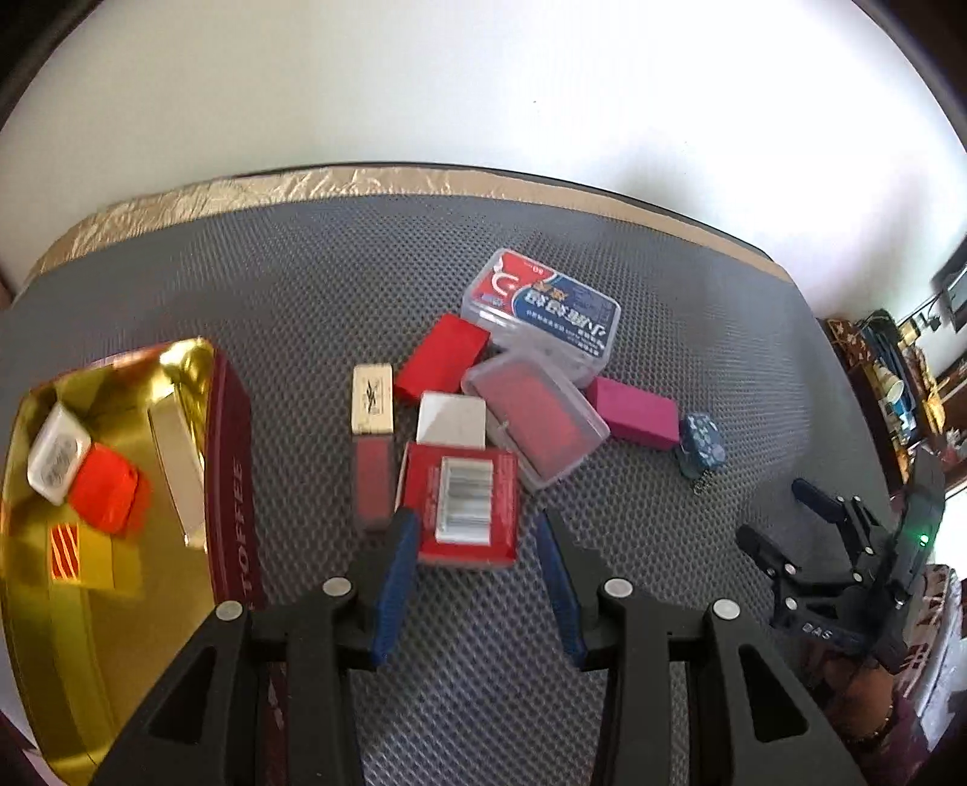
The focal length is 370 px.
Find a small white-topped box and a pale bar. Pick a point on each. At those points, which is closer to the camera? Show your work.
Small white-topped box: pixel (452, 419), depth ~ 16.5 cm
Pale bar: pixel (179, 460), depth ~ 13.2 cm
Depths: 13.2 < 16.5
Answer: pale bar
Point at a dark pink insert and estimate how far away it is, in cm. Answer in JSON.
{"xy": [538, 418], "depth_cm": 18.5}
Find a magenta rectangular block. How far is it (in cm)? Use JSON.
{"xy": [635, 412], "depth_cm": 20.6}
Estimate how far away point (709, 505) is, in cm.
20.5
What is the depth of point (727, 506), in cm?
20.8
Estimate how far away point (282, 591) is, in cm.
14.0
